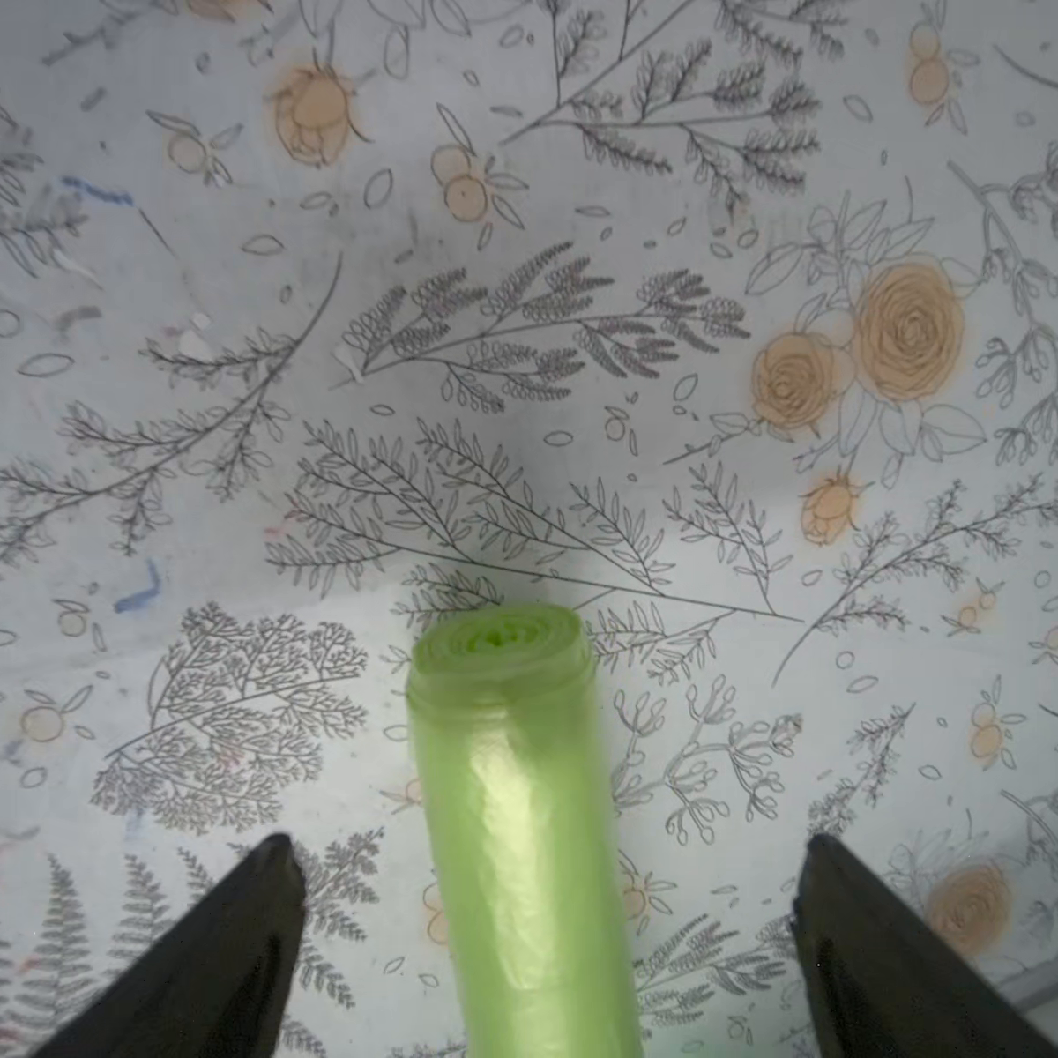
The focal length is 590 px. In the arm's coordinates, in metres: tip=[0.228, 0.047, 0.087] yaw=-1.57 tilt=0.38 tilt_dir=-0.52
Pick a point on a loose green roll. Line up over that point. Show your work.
Loose green roll: pixel (517, 825)
Where the gripper would land: (523, 764)
Gap right in the picture ≈ -0.001 m
Gap up in the picture ≈ -0.014 m
Picture right, in the arm's axes = (cos(yaw), sin(yaw)) = (cos(-1.57), sin(-1.57)) = (0.001, -1.000)
Picture up, in the arm's axes = (-sin(yaw), cos(yaw)) = (1.000, 0.001)
Move = gap right × picture right + gap up × picture up = -0.001 × (0.001, -1.000) + (-0.014) × (1.000, 0.001) = (-0.014, 0.001) m
New position = tip + move = (0.228, 0.047) + (-0.014, 0.001) = (0.214, 0.048) m
Length of the move = √((-0.014)² + 0.001²) = 0.014 m
Lined up before the move (within 0.02 m)? 0.014 < 0.02, so yes
